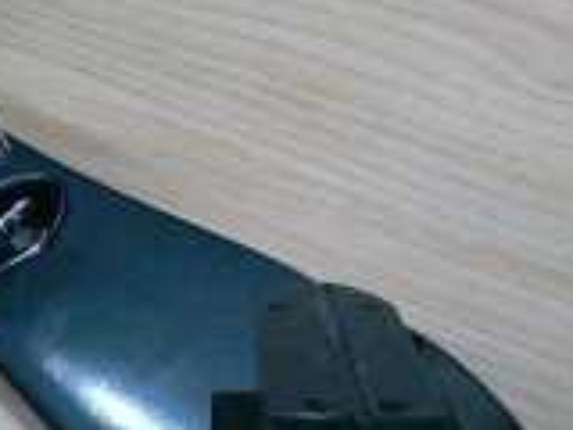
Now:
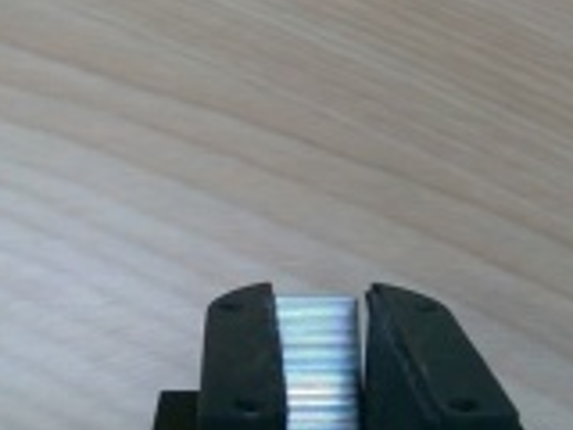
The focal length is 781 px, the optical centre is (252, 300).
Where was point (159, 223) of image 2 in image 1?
out of view
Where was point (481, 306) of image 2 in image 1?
out of view
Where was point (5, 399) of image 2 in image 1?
out of view
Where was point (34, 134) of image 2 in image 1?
out of view
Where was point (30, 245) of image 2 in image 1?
out of view
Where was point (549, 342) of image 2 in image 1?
out of view
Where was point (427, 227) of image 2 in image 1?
out of view
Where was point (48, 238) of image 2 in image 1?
out of view
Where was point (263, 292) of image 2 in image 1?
on the gripper
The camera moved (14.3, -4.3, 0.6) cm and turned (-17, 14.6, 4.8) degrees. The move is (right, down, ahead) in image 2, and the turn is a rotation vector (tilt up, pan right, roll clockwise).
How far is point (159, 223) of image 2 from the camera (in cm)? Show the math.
In image 1: out of view, so can't triangulate
Estimated depth ≈ 13.7 cm
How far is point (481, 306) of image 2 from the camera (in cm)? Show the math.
In image 1: out of view, so can't triangulate
Estimated depth ≈ 13.0 cm
